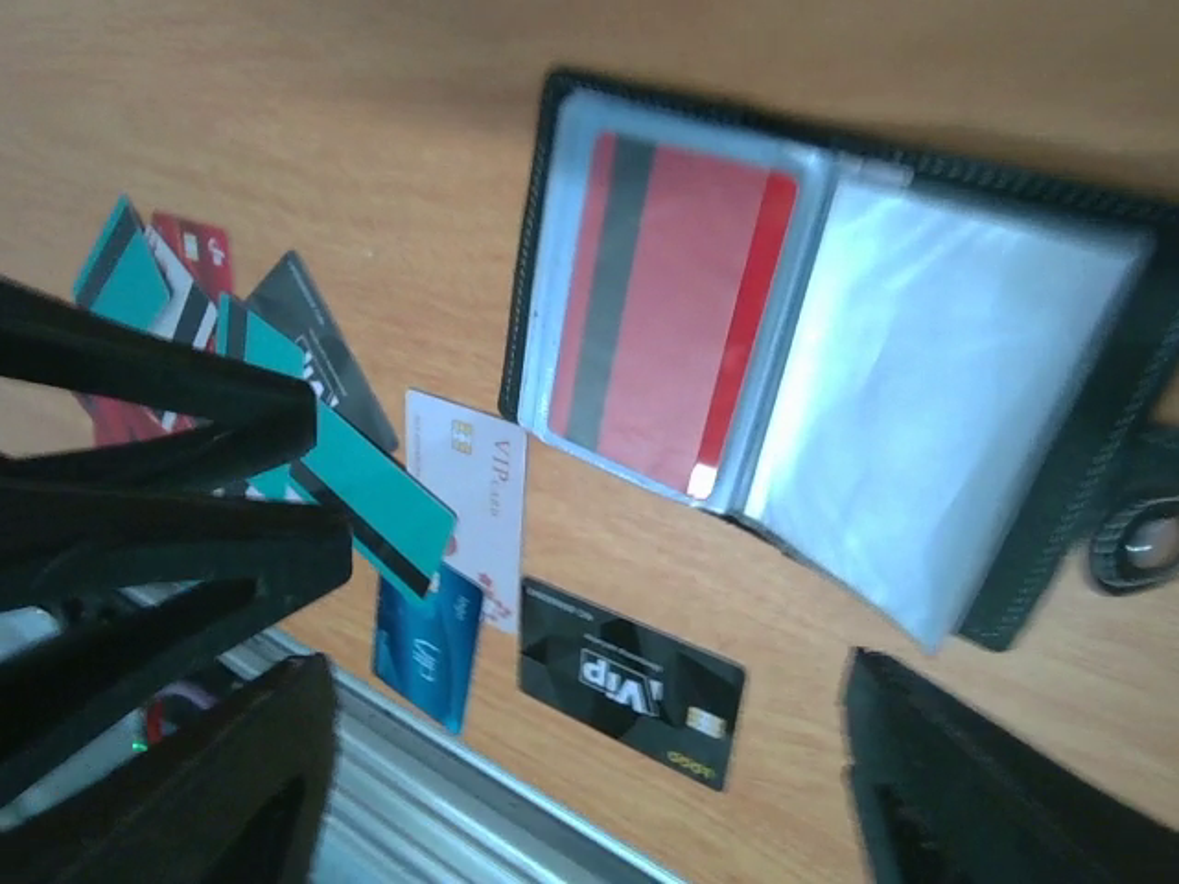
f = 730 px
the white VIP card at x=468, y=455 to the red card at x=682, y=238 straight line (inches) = 4.5
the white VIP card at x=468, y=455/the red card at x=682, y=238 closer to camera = red card
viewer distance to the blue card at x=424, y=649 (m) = 0.303
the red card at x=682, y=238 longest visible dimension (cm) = 8.4
